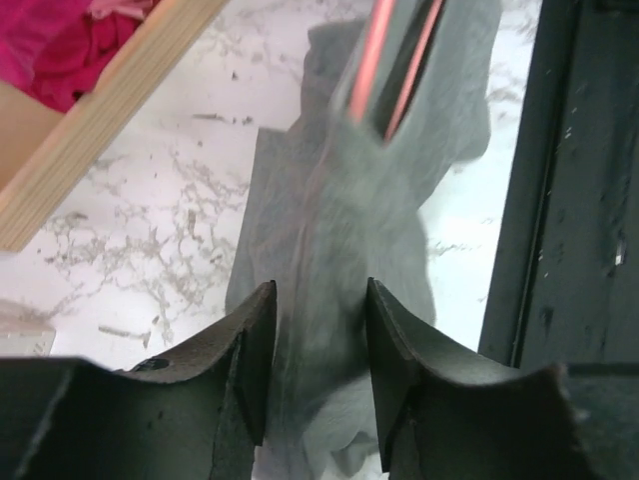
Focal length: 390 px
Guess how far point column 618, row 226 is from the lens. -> Approximately 332 mm.
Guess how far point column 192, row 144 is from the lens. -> Approximately 424 mm.
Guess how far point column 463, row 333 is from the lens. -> Approximately 342 mm.
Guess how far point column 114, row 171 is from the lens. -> Approximately 436 mm.
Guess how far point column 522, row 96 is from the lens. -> Approximately 372 mm.
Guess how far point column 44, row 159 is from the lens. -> Approximately 394 mm.
